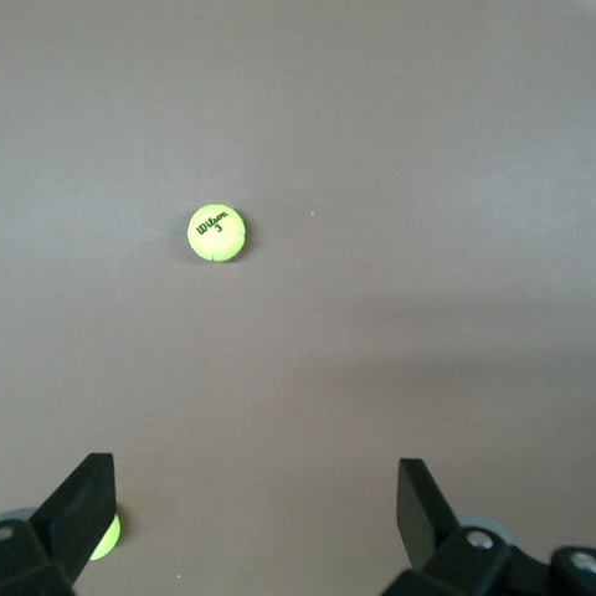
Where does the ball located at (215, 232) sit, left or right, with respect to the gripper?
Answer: Left.
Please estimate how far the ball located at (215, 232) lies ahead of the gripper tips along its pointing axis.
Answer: 40.4 centimetres.
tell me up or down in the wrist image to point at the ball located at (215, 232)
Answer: Up.
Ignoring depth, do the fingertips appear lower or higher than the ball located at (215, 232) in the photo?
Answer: Lower.
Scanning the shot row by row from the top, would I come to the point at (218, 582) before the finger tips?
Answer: No.
